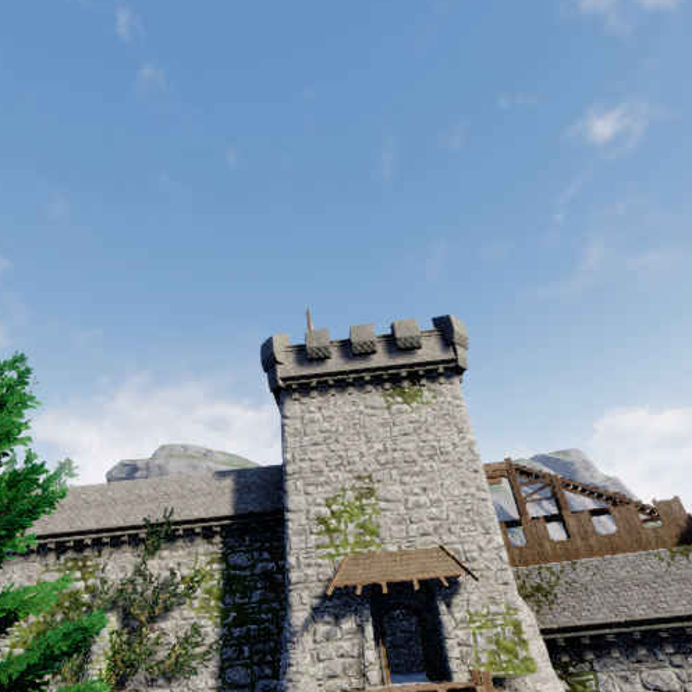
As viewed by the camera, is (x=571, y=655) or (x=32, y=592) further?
(x=571, y=655)

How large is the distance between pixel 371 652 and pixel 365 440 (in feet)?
30.2

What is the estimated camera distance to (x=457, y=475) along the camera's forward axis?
2151 centimetres

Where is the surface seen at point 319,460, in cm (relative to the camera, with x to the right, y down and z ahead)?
(-138, 595, 2216)

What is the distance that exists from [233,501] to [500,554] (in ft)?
44.6

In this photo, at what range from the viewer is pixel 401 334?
25202mm

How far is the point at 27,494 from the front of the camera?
219 inches

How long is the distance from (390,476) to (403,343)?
746 centimetres

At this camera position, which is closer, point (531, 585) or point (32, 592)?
point (32, 592)

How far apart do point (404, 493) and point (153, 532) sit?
1356cm

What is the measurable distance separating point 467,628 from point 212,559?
41.9 feet

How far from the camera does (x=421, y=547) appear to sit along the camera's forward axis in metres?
19.6

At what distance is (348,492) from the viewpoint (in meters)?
21.2

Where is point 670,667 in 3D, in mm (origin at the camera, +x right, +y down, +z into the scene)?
(13209, 13279, 18030)

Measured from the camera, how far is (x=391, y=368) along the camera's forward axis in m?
24.7

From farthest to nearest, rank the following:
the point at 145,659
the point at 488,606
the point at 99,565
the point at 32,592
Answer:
1. the point at 99,565
2. the point at 145,659
3. the point at 488,606
4. the point at 32,592

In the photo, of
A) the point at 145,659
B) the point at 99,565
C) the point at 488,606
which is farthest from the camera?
the point at 99,565

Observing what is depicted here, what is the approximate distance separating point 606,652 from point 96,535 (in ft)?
82.1

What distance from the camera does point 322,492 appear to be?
69.6 feet

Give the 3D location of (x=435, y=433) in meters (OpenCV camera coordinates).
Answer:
(4.51, 4.68, 22.79)

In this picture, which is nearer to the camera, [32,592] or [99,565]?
[32,592]

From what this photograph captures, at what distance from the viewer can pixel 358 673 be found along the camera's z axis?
55.8 ft

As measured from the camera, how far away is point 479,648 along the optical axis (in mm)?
17408
